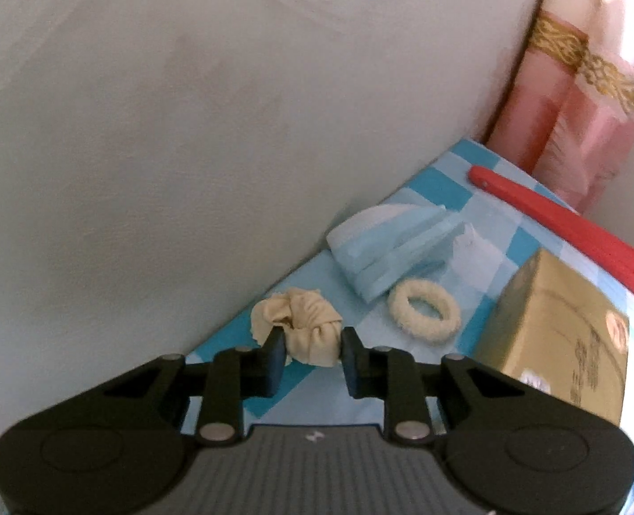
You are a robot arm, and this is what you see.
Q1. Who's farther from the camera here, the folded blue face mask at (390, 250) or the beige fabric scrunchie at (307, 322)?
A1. folded blue face mask

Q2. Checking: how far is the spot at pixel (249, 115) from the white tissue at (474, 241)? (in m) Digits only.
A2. 0.225

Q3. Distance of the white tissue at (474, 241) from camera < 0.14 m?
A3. nope

